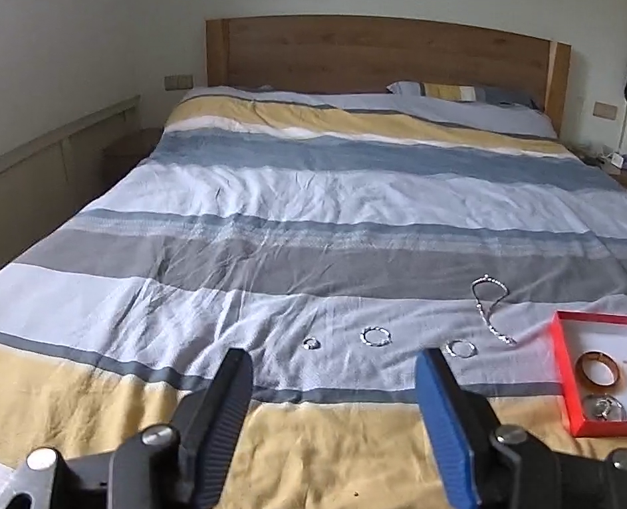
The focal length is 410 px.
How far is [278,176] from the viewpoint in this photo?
1.106 meters

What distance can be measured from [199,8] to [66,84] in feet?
2.633

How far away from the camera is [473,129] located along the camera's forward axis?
156.9 centimetres

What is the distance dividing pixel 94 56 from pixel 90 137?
1.284 feet

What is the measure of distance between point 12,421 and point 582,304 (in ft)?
2.867

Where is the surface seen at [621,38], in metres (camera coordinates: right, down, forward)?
(1.702, -1.215, 1.554)

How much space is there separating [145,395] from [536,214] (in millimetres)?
932

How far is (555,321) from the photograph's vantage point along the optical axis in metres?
0.521

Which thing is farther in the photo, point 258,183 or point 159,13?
point 159,13

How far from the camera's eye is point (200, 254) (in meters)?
0.731

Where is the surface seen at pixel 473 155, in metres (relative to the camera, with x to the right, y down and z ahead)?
(0.551, -0.346, 1.314)

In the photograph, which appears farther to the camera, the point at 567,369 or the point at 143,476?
the point at 567,369

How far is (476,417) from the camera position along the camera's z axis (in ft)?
0.279

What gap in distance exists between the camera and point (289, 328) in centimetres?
56.6

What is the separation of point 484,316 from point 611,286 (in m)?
0.310

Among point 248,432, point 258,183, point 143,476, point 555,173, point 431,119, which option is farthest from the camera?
point 431,119

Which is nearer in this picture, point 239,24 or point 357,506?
point 357,506

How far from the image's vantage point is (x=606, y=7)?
58.56 inches

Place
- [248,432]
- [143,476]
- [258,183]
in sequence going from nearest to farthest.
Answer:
[143,476], [248,432], [258,183]

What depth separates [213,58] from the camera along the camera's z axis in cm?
186.6

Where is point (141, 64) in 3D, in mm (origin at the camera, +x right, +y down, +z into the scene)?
(-971, -1048, 1958)

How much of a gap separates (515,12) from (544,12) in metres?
0.171

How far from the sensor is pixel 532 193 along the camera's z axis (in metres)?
1.024
